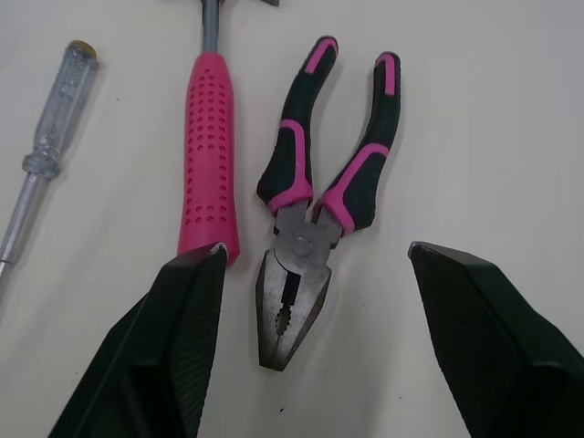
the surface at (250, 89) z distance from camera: 7 inches
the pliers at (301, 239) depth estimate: 5 inches
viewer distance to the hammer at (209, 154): 6 inches
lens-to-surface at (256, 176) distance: 6 inches
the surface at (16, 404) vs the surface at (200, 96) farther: The surface at (200, 96)
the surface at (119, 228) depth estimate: 6 inches
